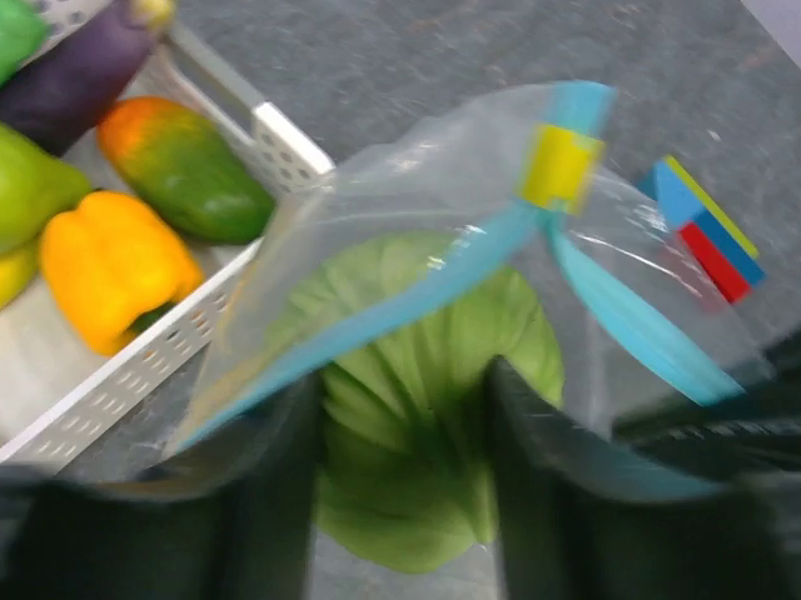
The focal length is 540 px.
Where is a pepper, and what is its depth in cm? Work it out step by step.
Pixel: (120, 269)
Endpoints: (59, 306), (162, 223)
Size in pixels = √((162 − 59)² + (306 − 223)²) = 132 px
Actual size ≈ 6.3 cm
Distance from the camera = focal length × actual size / size in pixels = 540 × 6.3 / 132 = 25.8 cm
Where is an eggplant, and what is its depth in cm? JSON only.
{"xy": [50, 103], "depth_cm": 28.4}
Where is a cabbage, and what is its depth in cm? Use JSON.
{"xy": [404, 474], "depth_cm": 13.0}
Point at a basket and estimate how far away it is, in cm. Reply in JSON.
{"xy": [14, 388], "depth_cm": 29.4}
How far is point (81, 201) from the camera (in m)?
0.28
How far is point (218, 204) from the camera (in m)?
0.30
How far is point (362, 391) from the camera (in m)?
0.13
